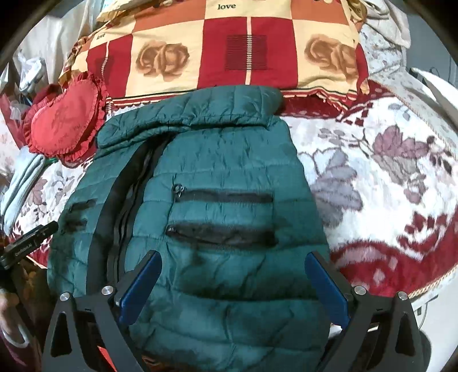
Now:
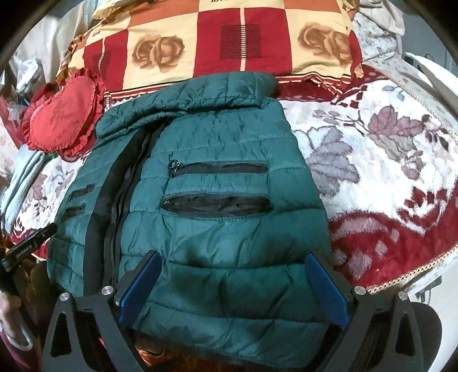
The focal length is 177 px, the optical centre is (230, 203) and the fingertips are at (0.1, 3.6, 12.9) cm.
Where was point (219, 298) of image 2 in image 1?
[223, 326]
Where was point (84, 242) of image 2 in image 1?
[86, 261]
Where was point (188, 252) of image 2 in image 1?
[192, 282]
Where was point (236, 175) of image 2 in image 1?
[241, 206]
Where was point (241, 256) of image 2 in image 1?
[245, 289]
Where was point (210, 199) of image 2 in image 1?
[215, 230]
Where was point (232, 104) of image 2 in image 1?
[237, 122]
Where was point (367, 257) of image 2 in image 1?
[365, 284]
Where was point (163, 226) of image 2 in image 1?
[168, 254]
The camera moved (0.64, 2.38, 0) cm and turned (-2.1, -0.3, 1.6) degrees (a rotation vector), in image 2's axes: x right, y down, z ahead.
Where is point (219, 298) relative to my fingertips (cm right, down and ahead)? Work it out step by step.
Match in image 1: (223, 326)
Lens distortion: too large to triangulate
Estimated depth: about 12.5 cm
Right of the camera: about -0.9 cm
Down from the camera: about 7.5 cm
From the fingertips = (right, down, depth) - fingertips = (-0.9, 7.5, 12.5) - (0.1, 3.6, 12.9) = (-1.0, 3.9, -0.4) cm
Would closing now pinch that exact spot? no
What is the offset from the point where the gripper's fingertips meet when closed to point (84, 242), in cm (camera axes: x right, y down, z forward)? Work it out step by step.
Match in image 1: (86, 261)
Lens distortion: too large to triangulate
Estimated depth: about 16.7 cm
Right of the camera: about -19.0 cm
Down from the camera: about 5.2 cm
From the fingertips = (right, down, depth) - fingertips = (-19.0, 5.2, 16.7) - (0.1, 3.6, 12.9) = (-19.1, 1.6, 3.8) cm
Would closing now pinch that exact spot? no
